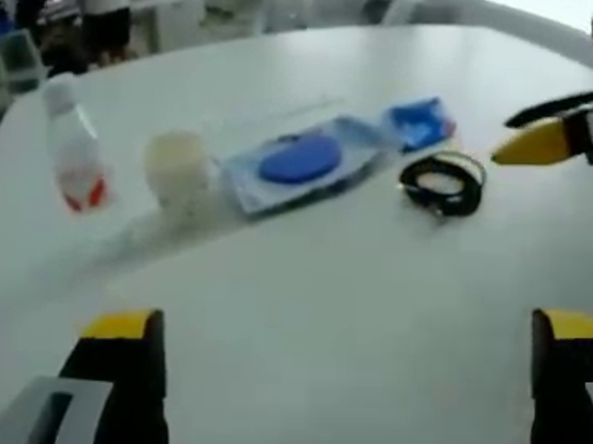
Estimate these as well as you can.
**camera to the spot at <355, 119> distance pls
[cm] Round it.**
Estimated at 44 centimetres.

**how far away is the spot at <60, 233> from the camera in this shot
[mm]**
The depth is 321 millimetres.

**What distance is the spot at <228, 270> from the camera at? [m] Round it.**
Looks like 0.30 metres.

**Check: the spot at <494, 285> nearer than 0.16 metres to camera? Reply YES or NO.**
NO

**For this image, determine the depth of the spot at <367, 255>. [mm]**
Somewhere near 306 millimetres.

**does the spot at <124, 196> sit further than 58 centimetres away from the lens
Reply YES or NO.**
NO

